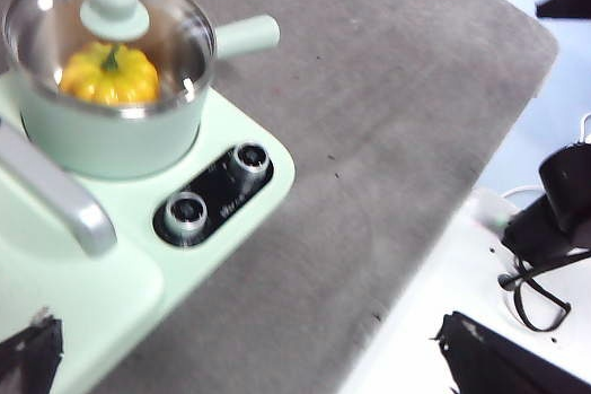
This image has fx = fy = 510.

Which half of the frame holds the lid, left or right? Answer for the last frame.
Left.
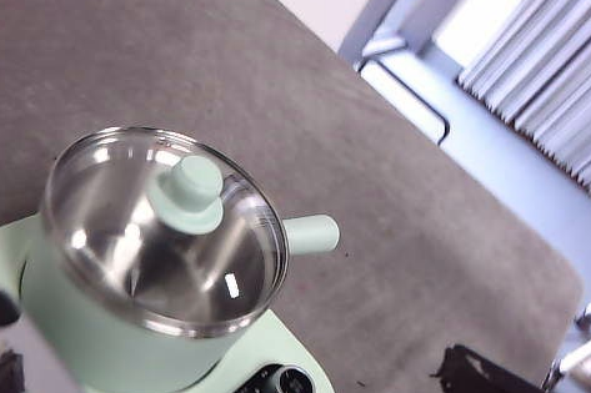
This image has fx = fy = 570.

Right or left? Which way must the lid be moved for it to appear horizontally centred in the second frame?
Right.
